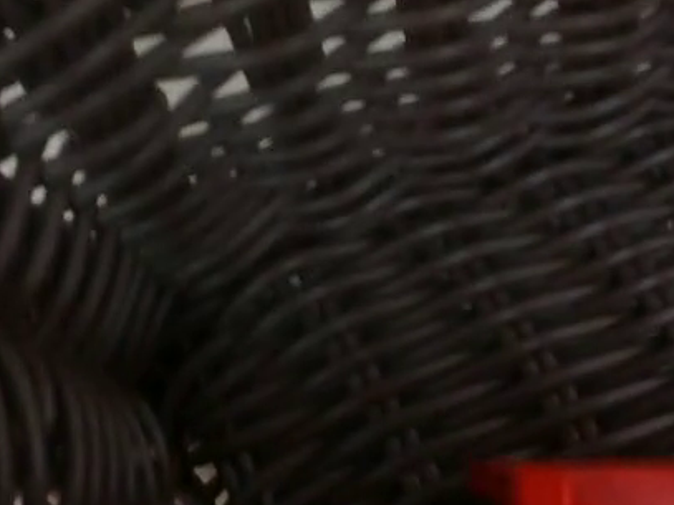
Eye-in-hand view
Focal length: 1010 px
The vector from the surface at (592, 479) to the surface at (313, 53) has a length of 68 mm.
distance from the surface at (19, 270) to the surface at (466, 33) is roughly 67 mm
Between the surface at (115, 226) and the surface at (585, 275), the distance is 71 mm.
The photo places the surface at (313, 53) at a depth of 133 mm.
Between the surface at (466, 33) and the surface at (19, 270), the one that comes first in depth is the surface at (19, 270).
The surface at (585, 275) is at a depth of 156 mm.
The photo places the surface at (592, 479) at a depth of 90 mm.
